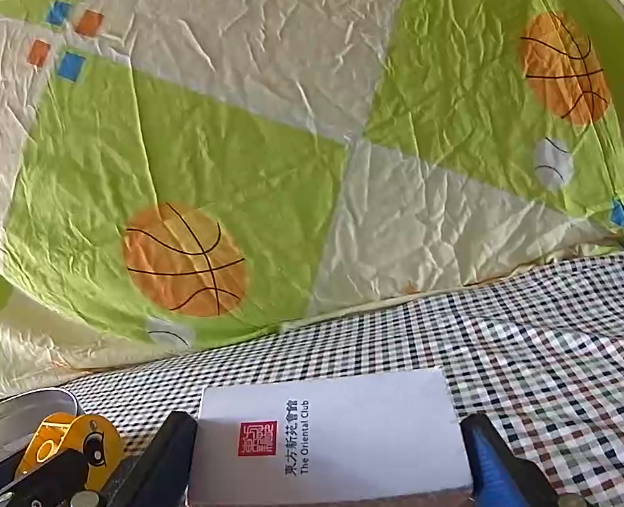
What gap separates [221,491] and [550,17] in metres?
0.609

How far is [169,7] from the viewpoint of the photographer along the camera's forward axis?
43.9 cm

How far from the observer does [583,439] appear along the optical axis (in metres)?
0.194

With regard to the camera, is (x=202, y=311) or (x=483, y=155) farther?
(x=202, y=311)

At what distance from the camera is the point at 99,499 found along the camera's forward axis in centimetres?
6.5

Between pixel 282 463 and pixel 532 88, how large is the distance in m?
0.525

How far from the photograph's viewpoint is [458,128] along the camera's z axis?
460mm

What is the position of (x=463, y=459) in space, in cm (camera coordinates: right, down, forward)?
(3.8, 5.1, 8.9)

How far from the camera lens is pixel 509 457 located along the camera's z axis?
80 millimetres

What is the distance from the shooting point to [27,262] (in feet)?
1.639

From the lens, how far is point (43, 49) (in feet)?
1.451

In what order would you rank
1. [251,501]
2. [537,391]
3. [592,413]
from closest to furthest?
[251,501]
[592,413]
[537,391]

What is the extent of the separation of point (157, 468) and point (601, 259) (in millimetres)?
526

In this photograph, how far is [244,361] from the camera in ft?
1.537

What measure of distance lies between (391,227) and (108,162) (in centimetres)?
36.4

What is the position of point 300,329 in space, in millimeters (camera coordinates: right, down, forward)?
(-14, 98, 523)

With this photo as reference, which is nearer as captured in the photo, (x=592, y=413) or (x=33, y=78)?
(x=592, y=413)

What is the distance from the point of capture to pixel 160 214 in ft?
1.591

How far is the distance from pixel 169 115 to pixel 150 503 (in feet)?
1.541

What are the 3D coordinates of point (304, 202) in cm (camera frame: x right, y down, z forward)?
(-0.8, -6.0, 48.2)

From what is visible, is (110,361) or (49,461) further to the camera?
(110,361)

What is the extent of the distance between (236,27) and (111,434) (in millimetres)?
455

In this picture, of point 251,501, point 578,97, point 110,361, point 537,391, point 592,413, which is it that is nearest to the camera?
point 251,501
